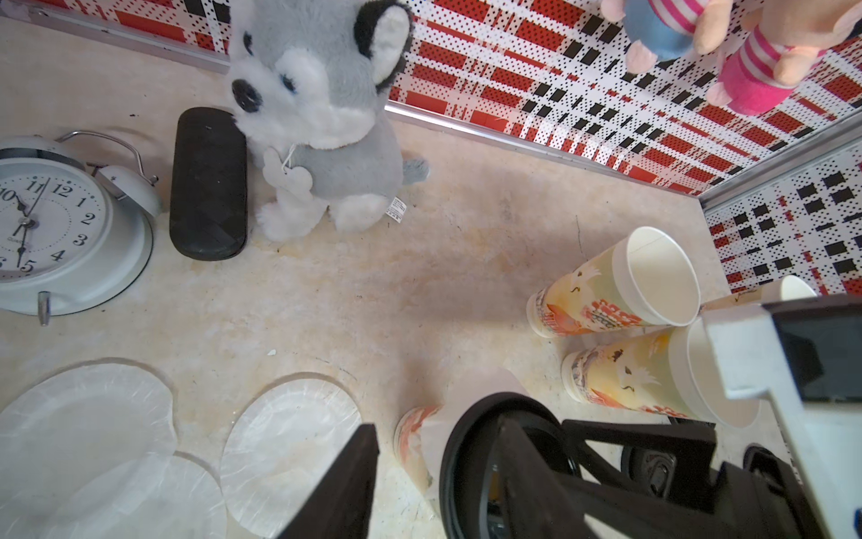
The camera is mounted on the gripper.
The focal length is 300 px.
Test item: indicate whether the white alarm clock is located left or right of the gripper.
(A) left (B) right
A
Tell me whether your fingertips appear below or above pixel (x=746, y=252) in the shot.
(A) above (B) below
B
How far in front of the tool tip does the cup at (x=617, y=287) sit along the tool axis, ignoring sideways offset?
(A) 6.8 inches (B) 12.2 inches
A
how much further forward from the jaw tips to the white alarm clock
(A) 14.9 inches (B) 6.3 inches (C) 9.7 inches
B
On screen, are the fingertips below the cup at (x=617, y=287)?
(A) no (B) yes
B
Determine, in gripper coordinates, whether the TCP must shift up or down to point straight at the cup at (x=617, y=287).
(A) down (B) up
A
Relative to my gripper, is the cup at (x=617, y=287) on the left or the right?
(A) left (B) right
B
